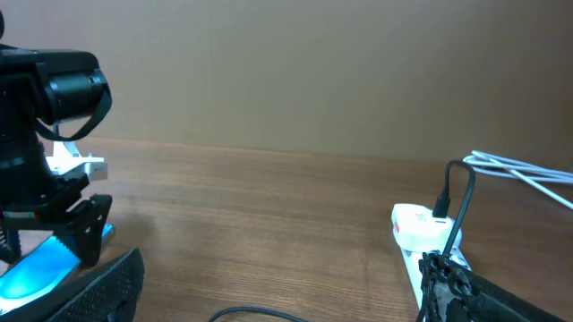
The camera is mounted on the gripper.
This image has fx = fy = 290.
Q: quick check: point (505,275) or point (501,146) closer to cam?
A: Point (505,275) is closest.
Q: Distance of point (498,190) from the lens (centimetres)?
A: Depth: 52.0 centimetres.
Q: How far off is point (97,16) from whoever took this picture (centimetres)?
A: Approximately 57.1 centimetres.
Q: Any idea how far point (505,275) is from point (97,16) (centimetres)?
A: 79.6 centimetres or so.
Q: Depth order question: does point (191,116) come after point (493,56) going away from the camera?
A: Yes
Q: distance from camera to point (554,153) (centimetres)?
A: 58.7 centimetres or so.
